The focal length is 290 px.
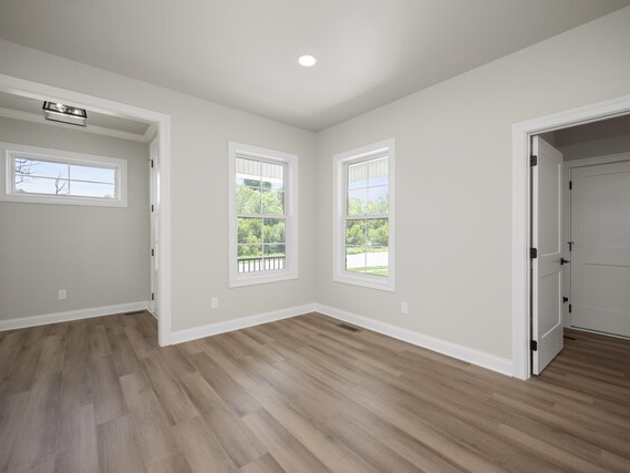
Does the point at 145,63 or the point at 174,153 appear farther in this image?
the point at 174,153

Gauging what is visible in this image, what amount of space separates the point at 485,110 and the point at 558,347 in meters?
2.55

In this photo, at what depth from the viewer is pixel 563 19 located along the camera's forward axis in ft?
6.87

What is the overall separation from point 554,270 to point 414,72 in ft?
7.92

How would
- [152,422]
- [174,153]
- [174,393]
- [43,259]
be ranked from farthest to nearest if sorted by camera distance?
[43,259], [174,153], [174,393], [152,422]

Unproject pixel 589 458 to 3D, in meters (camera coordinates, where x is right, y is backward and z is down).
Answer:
(1.54, -1.59, 1.24)

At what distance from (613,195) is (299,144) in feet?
13.7

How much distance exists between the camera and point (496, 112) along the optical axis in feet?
8.66

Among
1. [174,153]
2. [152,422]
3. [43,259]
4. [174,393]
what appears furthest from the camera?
[43,259]

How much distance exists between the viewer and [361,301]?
397cm

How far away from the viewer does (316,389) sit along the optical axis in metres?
2.38

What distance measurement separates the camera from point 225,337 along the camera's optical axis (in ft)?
11.7

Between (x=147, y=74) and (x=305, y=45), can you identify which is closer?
(x=305, y=45)

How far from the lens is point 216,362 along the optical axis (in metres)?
2.87

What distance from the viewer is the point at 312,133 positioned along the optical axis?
4697mm

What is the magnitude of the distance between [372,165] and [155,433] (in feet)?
11.7

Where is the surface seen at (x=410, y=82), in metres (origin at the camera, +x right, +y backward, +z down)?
(1.01, -3.04, -1.62)

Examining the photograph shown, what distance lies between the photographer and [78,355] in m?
3.08

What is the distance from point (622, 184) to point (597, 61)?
2.29m

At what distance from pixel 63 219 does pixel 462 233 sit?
5.26 meters

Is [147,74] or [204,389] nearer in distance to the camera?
[204,389]

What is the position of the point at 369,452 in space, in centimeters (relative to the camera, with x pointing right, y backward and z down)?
(32, -168, 125)

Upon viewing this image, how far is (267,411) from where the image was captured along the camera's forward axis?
6.86ft
